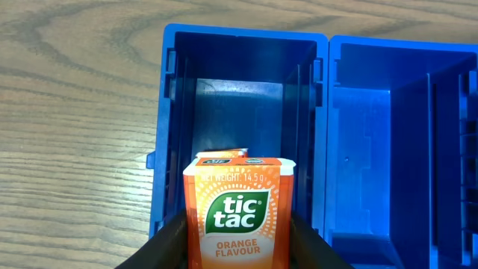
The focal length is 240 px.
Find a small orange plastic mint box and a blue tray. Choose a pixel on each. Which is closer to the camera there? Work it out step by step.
Small orange plastic mint box: pixel (237, 187), depth ≈ 7.0 cm
Blue tray: pixel (370, 122), depth ≈ 22.3 cm
Depths: 7.0 < 22.3
Closer to the camera: small orange plastic mint box
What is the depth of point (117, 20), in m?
0.230
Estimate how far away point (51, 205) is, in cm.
21.4
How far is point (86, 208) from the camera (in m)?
0.214
